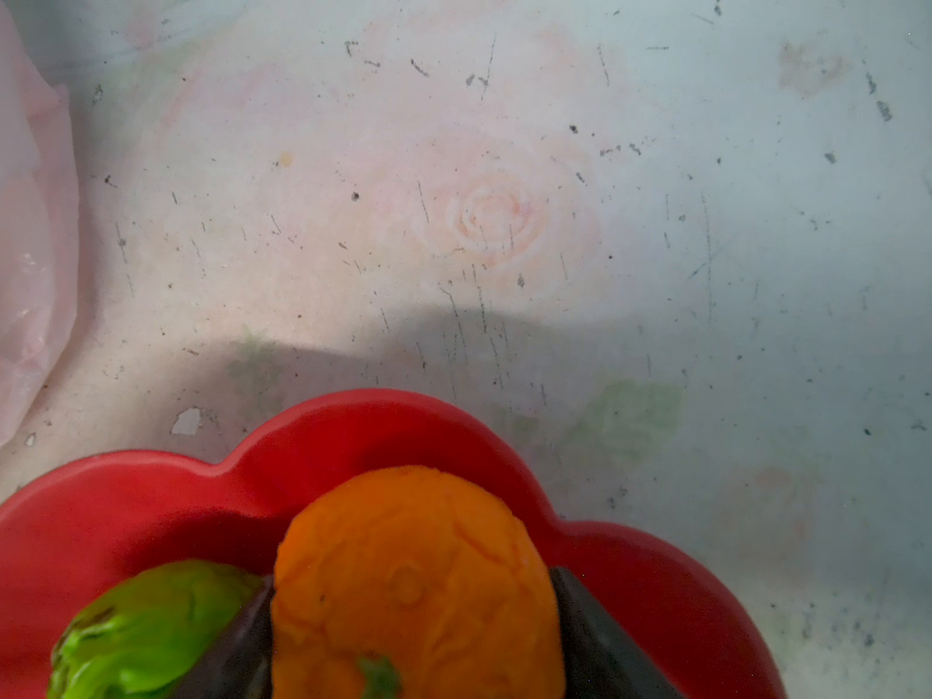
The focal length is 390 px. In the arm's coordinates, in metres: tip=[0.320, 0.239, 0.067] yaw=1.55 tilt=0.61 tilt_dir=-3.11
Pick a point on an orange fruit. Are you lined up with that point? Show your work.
Orange fruit: at (412, 578)
Going straight down, the gripper lands at: (408, 590)
Offset right in the picture ≈ 0.002 m
Offset up in the picture ≈ 0.010 m
Picture right, in the arm's axes = (cos(yaw), sin(yaw)) = (cos(1.55), sin(1.55)) = (0.021, 1.000)
Picture up, in the arm's axes = (-sin(yaw), cos(yaw)) = (-1.000, 0.021)
Move = offset right × picture right + offset up × picture up = 0.002 × (0.021, 1.000) + 0.010 × (-1.000, 0.021) = (-0.010, 0.002) m
Target = tip + move = (0.320, 0.239) + (-0.010, 0.002) = (0.310, 0.241) m
Length of the move = √((-0.010)² + 0.002²) = 0.010 m
Lined up (within 0.02 m)? 0.010 < 0.02, so yes
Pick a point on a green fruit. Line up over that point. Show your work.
Green fruit: at (136, 639)
Going straight down, the gripper lands at: (408, 590)
Offset right in the picture ≈ -0.063 m
Offset up in the picture ≈ -0.009 m
Picture right, in the arm's axes = (cos(yaw), sin(yaw)) = (cos(1.55), sin(1.55)) = (0.021, 1.000)
Picture up, in the arm's axes = (-sin(yaw), cos(yaw)) = (-1.000, 0.021)
Move = offset right × picture right + offset up × picture up = -0.063 × (0.021, 1.000) + (-0.009) × (-1.000, 0.021) = (0.008, -0.063) m
Target = tip + move = (0.320, 0.239) + (0.008, -0.063) = (0.328, 0.176) m
Length of the move = √(0.008² + (-0.063)²) = 0.064 m
Lined up before the move (within 0.02 m)? 0.064 ≥ 0.02, so no
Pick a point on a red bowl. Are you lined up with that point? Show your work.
Red bowl: at (120, 513)
Going straight down, the gripper lands at: (408, 590)
Offset right in the picture ≈ -0.078 m
Offset up in the picture ≈ 0.014 m
Picture right, in the arm's axes = (cos(yaw), sin(yaw)) = (cos(1.55), sin(1.55)) = (0.021, 1.000)
Picture up, in the arm's axes = (-sin(yaw), cos(yaw)) = (-1.000, 0.021)
Move = offset right × picture right + offset up × picture up = -0.078 × (0.021, 1.000) + 0.014 × (-1.000, 0.021) = (-0.016, -0.078) m
Target = tip + move = (0.320, 0.239) + (-0.016, -0.078) = (0.304, 0.161) m
Length of the move = √((-0.016)² + (-0.078)²) = 0.080 m
Lined up (within 0.02 m)? 0.080 ≥ 0.02, so no
